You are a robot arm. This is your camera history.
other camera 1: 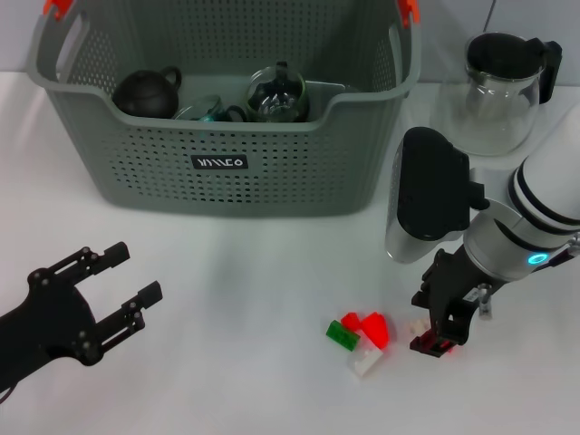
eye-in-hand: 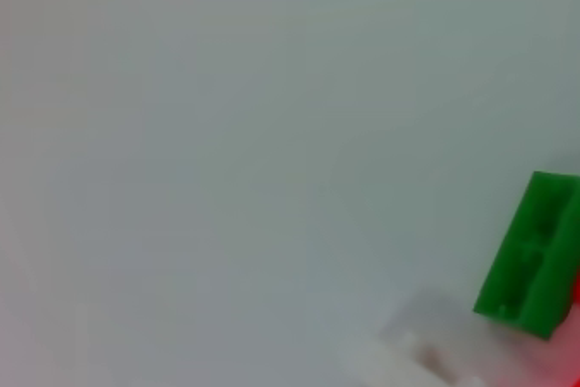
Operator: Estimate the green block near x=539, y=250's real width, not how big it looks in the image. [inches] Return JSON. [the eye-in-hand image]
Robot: {"answer_in": 0.6}
